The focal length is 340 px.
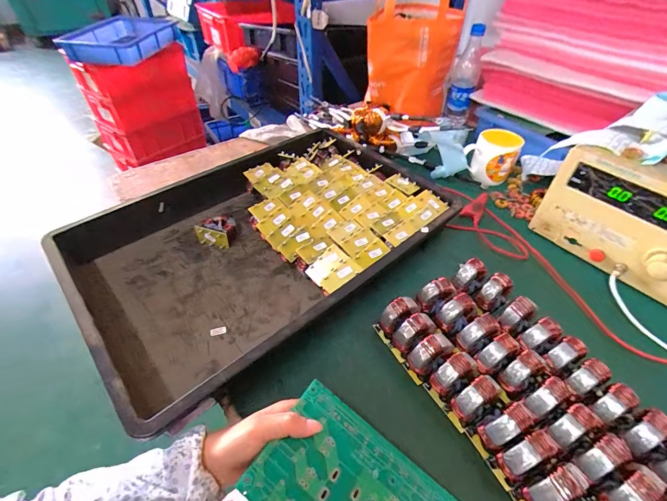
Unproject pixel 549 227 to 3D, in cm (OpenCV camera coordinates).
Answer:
(37.7, -4.0, 59.1)

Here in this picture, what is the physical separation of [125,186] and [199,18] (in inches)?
41.26

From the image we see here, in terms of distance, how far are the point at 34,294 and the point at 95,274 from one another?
143.3 cm

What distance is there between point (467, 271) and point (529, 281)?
153 mm

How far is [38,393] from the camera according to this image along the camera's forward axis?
1.239 metres

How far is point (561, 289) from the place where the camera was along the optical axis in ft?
1.772

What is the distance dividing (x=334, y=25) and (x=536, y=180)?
2.083ft

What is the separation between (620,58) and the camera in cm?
71.1

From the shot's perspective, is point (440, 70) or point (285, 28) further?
point (285, 28)

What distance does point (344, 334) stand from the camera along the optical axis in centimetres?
45.4

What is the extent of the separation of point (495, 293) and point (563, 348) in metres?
0.099

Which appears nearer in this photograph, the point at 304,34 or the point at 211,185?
the point at 211,185

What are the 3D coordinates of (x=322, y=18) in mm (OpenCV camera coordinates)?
(-27, -566, 826)

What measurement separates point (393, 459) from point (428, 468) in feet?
0.175

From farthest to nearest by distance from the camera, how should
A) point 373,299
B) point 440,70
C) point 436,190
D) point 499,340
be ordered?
point 440,70
point 436,190
point 373,299
point 499,340

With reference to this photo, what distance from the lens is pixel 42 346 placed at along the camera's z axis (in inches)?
52.45

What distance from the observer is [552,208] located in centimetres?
57.0

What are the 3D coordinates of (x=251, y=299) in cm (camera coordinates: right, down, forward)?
(-12.3, 7.3, 50.4)

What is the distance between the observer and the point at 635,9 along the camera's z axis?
2.119 feet

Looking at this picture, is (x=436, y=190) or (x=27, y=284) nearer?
(x=436, y=190)

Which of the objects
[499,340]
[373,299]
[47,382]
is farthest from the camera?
[47,382]

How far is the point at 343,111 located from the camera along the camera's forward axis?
84.3 cm

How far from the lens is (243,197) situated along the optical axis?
0.663 meters
